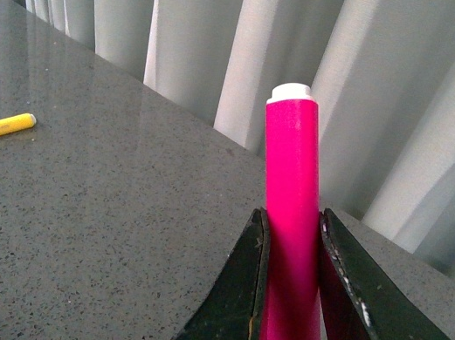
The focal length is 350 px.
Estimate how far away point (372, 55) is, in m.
0.346
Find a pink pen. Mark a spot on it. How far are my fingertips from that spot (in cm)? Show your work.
Where the fingertips would meet: pixel (280, 220), depth ≈ 10.0 cm
Pink pen: pixel (291, 313), depth ≈ 8.5 cm
Ahead = object depth - fingertip depth = 8.5 - 10.0 = -1.5 cm
Right of the fingertips ≈ 0.1 cm
Down from the fingertips ≈ 2.0 cm
Total distance = √(ahead² + right² + down²) = √((-1.5)² + 0.1² + 2.0²) = 2.5 cm
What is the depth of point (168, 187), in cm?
38.1
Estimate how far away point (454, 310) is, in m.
0.336
